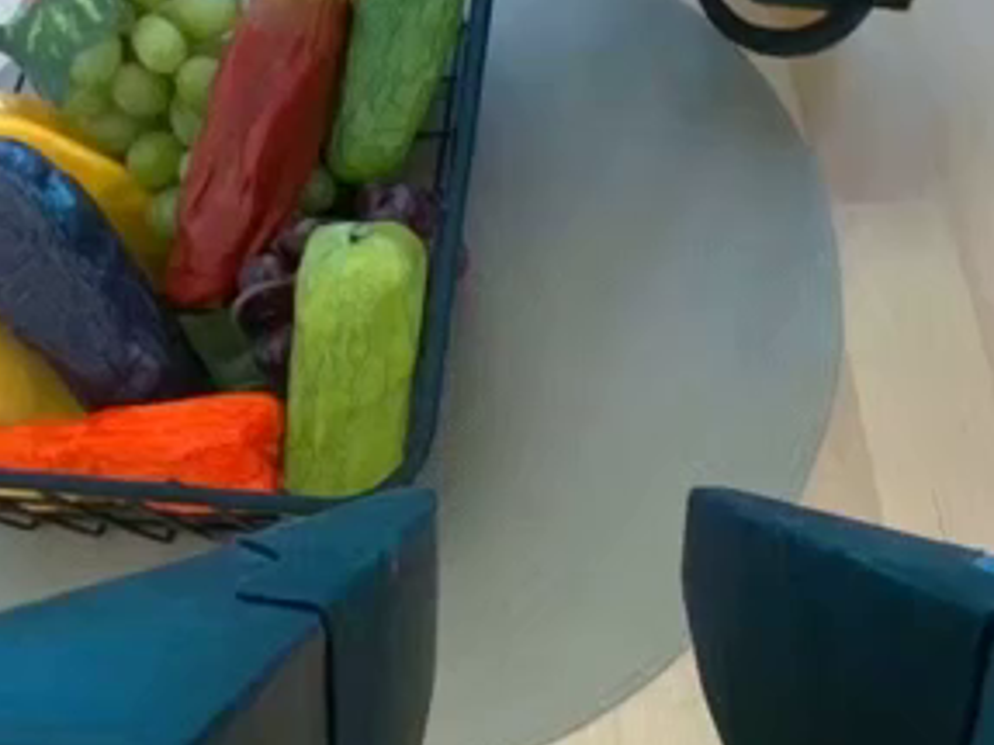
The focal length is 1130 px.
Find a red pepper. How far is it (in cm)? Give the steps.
Position in the image: (275, 88)
Endpoints: (207, 115), (319, 149)
Apparent size = √((319 − 207)² + (149 − 115)²) = 117 px
Actual size ≈ 3.8 cm
Distance from the camera = focal length × actual size / apparent size = 1130 × 3.8 / 117 = 36.7 cm
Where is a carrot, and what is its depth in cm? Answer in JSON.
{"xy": [199, 441], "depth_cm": 32.5}
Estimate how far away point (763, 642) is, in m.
0.092
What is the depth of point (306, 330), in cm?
31.4
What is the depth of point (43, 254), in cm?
32.5
